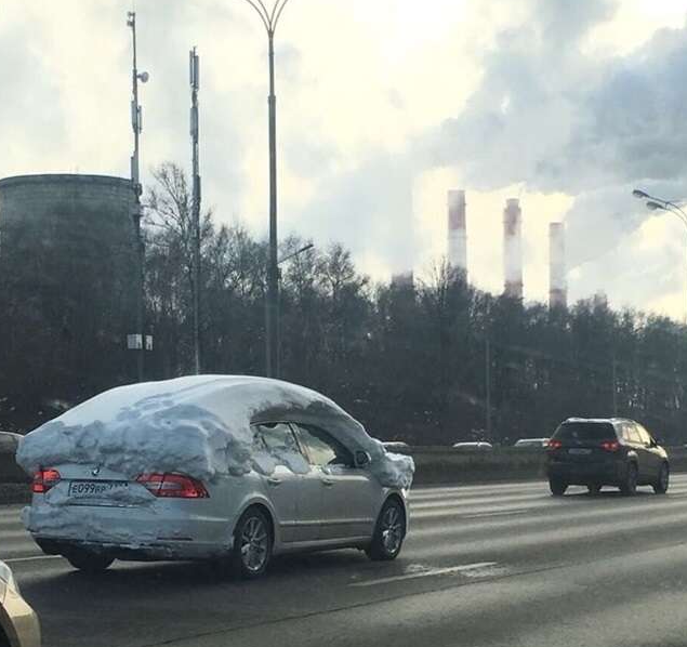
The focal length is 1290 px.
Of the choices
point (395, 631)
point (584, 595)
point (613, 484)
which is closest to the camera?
point (395, 631)

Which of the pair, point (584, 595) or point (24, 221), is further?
point (24, 221)

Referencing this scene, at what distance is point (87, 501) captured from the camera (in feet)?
35.1

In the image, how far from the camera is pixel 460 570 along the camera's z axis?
12.2 metres

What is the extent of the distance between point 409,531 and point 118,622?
8144 mm

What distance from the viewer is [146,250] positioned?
235 feet

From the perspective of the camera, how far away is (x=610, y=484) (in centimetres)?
2743

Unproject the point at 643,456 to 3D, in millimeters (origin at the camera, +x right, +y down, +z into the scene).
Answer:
(6558, 2901, 28275)

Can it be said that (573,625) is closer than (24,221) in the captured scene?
Yes

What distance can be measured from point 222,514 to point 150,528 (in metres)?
0.61

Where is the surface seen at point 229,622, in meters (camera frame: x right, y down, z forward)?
(-0.77, 2.04, 8.82)

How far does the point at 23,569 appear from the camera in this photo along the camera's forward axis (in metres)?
11.5

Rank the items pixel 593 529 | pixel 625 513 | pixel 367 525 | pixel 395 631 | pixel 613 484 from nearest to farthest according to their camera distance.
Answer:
1. pixel 395 631
2. pixel 367 525
3. pixel 593 529
4. pixel 625 513
5. pixel 613 484

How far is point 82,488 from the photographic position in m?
10.8

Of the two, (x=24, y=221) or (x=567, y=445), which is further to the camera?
(x=24, y=221)

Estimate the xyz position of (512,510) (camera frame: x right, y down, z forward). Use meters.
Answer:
(2.81, 3.10, 21.50)

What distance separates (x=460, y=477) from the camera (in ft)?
123

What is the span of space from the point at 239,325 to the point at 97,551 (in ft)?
228

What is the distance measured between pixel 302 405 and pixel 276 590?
2121 mm

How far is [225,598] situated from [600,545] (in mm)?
6391

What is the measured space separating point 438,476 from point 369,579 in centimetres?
2520

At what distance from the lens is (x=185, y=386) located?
11.6 m

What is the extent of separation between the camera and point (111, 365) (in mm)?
71561
